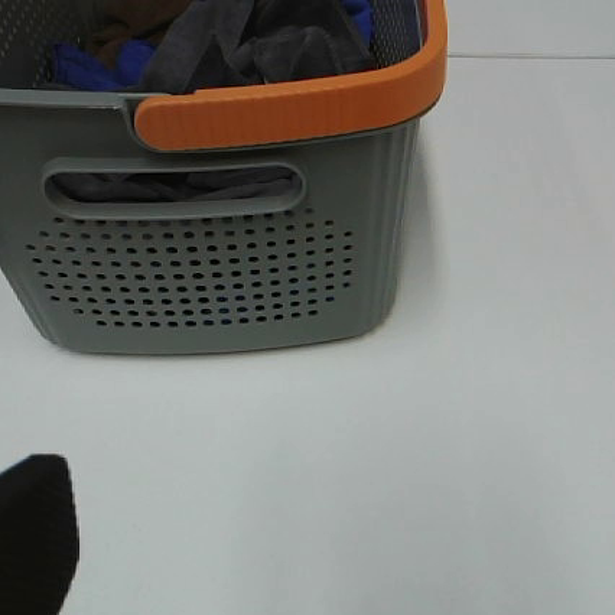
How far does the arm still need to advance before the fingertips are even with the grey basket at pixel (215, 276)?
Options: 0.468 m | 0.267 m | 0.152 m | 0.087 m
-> 0.267 m
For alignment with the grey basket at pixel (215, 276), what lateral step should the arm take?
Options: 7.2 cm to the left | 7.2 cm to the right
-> 7.2 cm to the left
